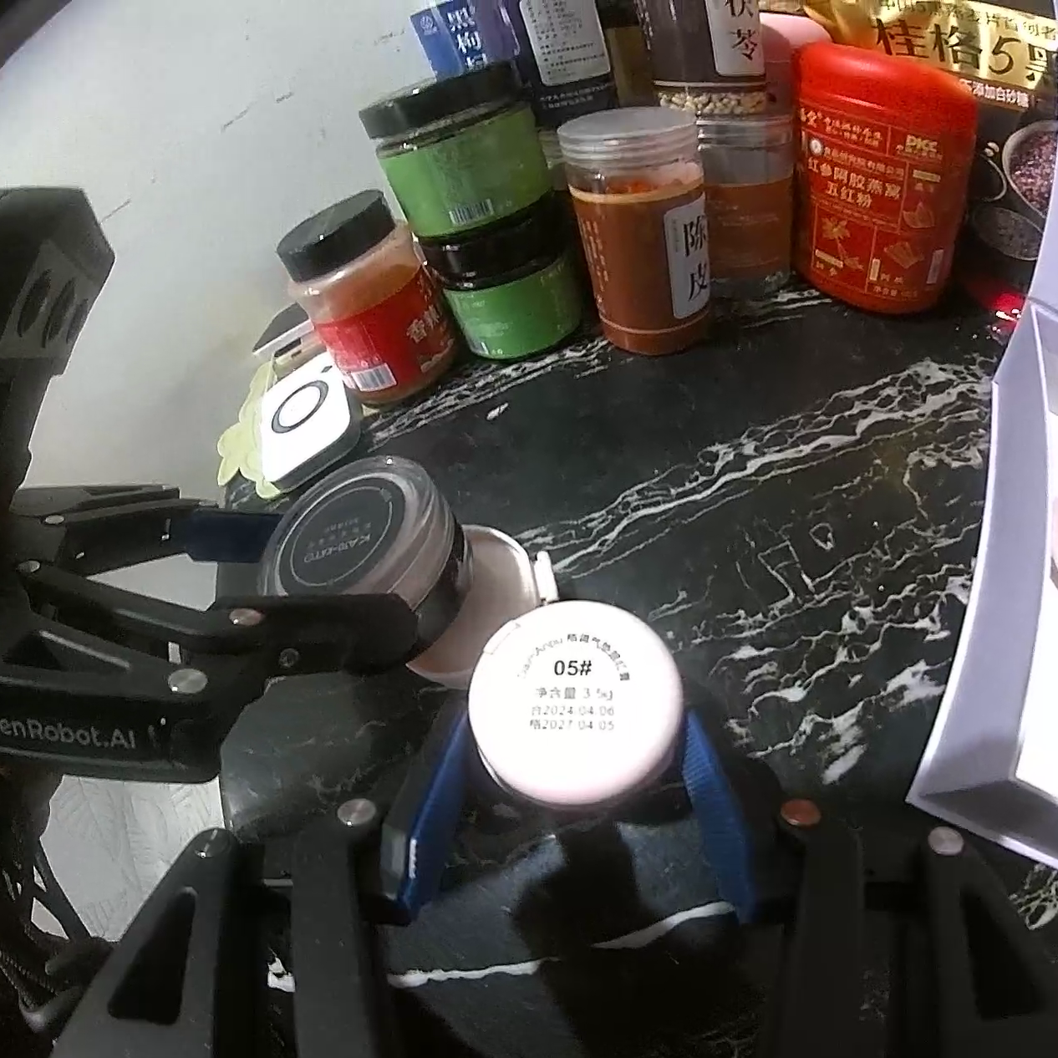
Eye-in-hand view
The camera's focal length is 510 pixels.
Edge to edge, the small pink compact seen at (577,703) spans 4.7cm.
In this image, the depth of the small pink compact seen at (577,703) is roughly 10.6cm.
